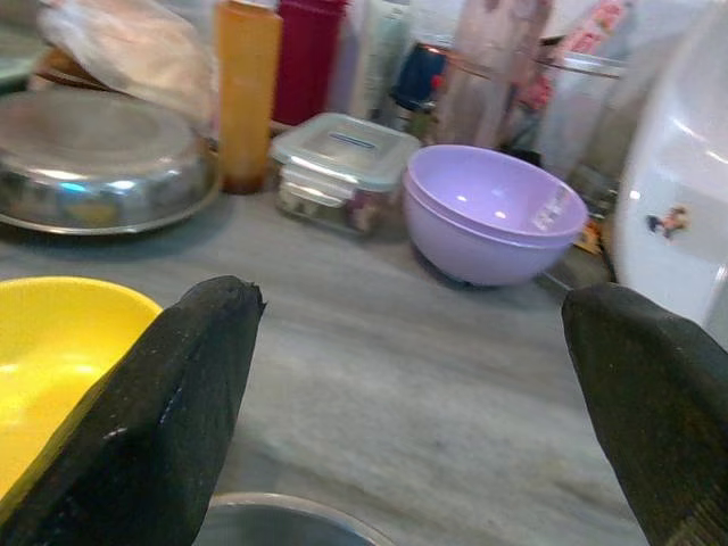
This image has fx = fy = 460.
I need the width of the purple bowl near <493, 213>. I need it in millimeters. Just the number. 129
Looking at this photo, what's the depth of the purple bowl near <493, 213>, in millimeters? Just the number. 412
